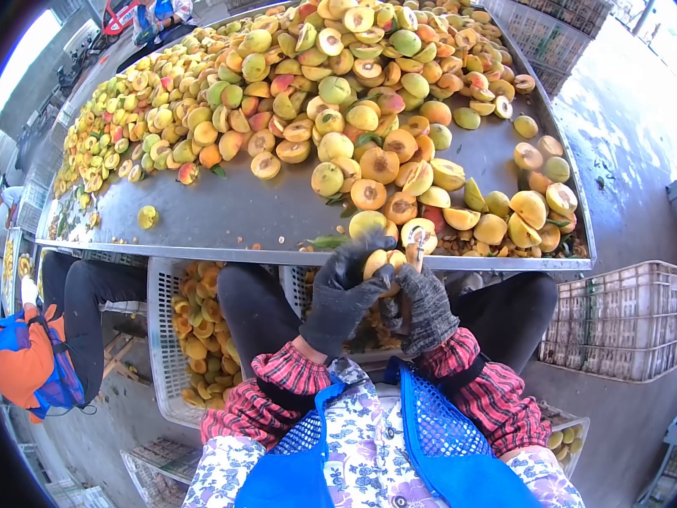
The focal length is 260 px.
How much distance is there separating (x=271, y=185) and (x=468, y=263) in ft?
1.31

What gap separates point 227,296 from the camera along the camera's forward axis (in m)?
0.41

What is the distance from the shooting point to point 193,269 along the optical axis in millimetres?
723

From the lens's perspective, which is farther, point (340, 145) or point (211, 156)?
point (211, 156)

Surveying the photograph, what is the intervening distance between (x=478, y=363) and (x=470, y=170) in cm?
37.4

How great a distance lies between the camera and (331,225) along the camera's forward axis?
0.47 meters

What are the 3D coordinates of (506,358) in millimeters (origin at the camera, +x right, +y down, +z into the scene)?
(292, 189, 365)

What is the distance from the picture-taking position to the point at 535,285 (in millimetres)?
347

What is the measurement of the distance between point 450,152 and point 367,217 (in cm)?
24.9

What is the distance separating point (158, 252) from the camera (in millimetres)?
472

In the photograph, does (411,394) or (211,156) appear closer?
(411,394)

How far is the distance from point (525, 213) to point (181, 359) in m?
1.03

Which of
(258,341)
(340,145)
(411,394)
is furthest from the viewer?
(340,145)

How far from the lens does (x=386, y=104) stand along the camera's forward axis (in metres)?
0.46

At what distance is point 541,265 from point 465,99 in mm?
442

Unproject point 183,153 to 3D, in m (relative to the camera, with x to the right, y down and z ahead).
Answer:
(-0.389, -0.243, 0.528)

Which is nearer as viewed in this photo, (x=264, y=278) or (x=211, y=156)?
(x=264, y=278)

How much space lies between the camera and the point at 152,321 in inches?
24.67

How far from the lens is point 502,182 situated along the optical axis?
0.45m

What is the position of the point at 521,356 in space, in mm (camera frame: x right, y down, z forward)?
(312, 181, 344)

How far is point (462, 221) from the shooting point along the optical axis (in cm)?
38.7

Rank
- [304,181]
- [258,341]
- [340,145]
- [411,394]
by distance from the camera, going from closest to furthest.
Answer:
[411,394] < [258,341] < [340,145] < [304,181]

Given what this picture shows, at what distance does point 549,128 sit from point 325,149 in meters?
0.56
